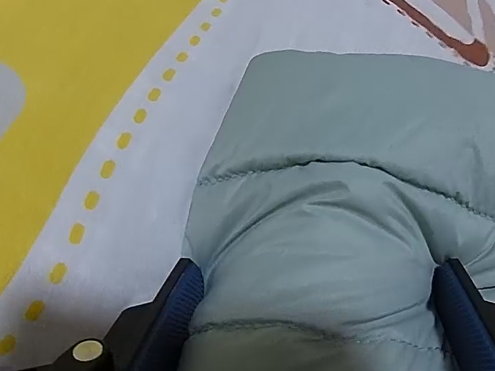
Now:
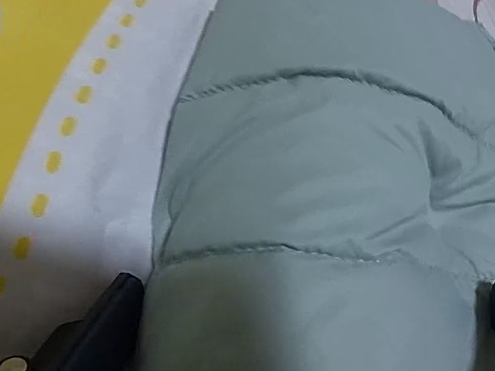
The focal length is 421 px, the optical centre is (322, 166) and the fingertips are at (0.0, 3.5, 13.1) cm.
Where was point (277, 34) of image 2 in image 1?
[295, 112]
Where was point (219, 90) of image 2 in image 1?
[233, 175]
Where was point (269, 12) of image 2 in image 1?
[290, 87]
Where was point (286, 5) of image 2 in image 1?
[308, 79]
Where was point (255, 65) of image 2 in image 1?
[269, 148]
